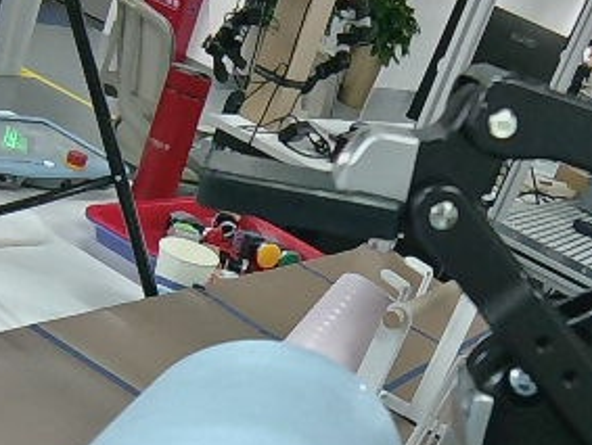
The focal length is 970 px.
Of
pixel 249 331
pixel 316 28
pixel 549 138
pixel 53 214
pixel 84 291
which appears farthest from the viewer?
pixel 316 28

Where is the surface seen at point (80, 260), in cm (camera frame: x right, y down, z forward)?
(-26.8, 4.8, 123.0)

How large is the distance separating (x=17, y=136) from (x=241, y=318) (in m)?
0.609

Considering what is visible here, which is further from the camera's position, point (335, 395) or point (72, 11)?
point (72, 11)

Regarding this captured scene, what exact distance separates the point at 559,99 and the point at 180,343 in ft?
2.584

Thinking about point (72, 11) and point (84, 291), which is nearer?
point (72, 11)

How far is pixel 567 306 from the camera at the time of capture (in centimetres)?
20.0

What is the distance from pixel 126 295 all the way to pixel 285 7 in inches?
48.44

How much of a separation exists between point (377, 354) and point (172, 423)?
22.44 inches

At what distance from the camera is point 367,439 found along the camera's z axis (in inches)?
6.58

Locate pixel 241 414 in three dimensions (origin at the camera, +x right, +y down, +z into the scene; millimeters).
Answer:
(-9, 31, 155)

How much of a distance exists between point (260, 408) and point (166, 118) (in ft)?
4.206

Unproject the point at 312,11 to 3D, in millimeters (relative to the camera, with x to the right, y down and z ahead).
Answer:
(40, -475, 2248)

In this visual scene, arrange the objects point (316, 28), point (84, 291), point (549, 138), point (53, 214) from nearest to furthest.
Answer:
point (549, 138) < point (84, 291) < point (53, 214) < point (316, 28)

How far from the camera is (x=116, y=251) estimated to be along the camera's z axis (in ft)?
4.185

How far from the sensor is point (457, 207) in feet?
0.566

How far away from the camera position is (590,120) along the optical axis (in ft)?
0.560

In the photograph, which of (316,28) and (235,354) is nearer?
(235,354)

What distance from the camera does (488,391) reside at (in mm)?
185

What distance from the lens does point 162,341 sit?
0.919 m

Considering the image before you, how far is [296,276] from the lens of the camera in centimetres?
122.6

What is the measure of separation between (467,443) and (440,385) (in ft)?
2.457

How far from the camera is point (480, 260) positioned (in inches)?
6.88
